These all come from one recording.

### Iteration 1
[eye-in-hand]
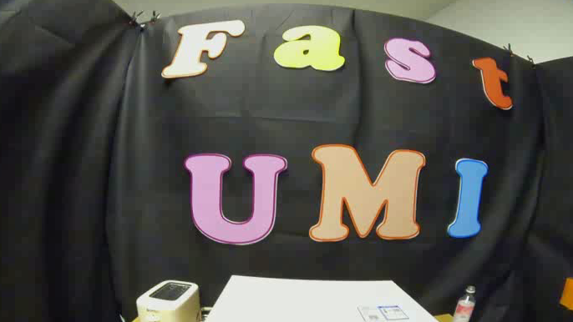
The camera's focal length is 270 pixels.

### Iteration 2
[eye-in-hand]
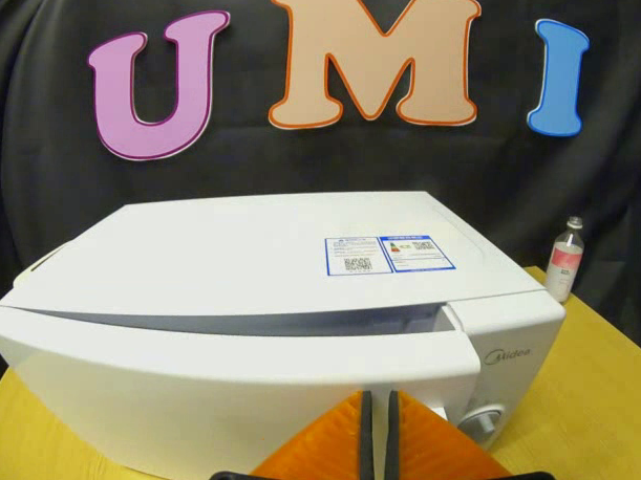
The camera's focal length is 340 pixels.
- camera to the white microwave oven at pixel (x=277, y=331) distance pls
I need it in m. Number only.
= 0.153
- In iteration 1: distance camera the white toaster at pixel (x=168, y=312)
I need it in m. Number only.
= 0.461
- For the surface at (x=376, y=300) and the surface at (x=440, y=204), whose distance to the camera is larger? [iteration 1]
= surface at (x=440, y=204)
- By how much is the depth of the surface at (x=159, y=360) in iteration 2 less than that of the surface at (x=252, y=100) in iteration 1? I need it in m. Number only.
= 0.704
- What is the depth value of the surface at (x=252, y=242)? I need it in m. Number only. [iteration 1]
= 0.725
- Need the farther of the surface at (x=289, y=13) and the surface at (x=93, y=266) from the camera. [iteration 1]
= surface at (x=289, y=13)
